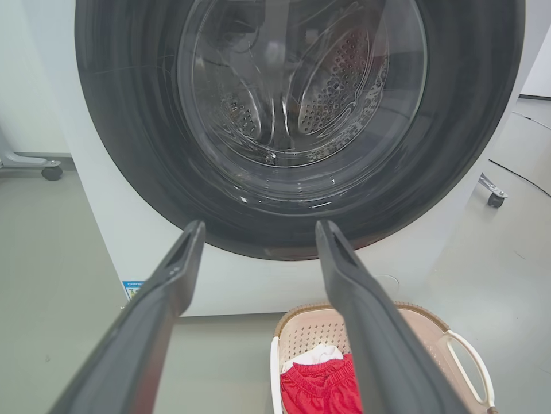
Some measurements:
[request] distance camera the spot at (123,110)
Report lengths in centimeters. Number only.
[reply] 31.0
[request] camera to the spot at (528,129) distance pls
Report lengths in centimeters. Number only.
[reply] 192.7
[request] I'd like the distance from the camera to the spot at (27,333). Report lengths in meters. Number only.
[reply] 0.527
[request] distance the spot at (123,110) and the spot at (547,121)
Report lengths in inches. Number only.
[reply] 112.6
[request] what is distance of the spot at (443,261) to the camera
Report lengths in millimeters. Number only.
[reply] 797
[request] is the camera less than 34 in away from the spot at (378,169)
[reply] yes
